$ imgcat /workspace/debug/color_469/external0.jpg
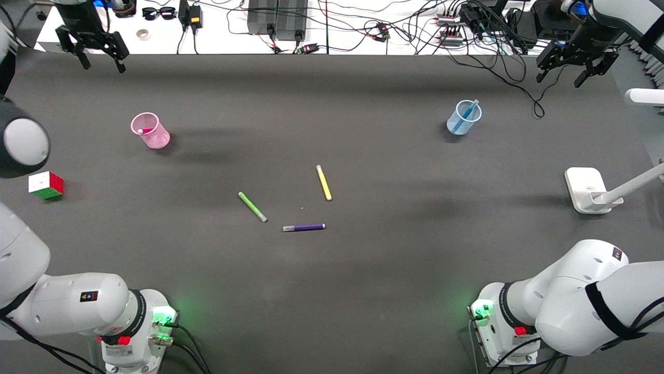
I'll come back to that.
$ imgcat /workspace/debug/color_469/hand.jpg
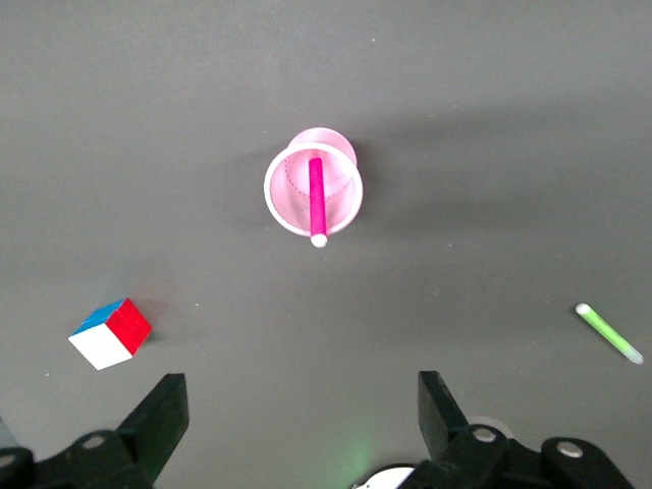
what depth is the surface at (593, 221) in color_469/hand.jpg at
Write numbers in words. Forty-seven centimetres.
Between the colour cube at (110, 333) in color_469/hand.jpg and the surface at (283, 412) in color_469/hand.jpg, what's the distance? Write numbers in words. Twenty-nine centimetres.
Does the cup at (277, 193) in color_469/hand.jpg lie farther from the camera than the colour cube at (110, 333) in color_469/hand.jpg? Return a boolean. False
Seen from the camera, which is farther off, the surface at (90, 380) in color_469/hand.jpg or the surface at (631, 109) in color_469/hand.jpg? The surface at (90, 380) in color_469/hand.jpg.
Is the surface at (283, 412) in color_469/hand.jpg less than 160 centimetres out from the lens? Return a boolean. True
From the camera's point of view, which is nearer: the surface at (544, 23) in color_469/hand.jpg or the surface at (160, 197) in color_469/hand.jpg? The surface at (544, 23) in color_469/hand.jpg.
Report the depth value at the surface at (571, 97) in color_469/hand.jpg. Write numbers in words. Forty-one centimetres.
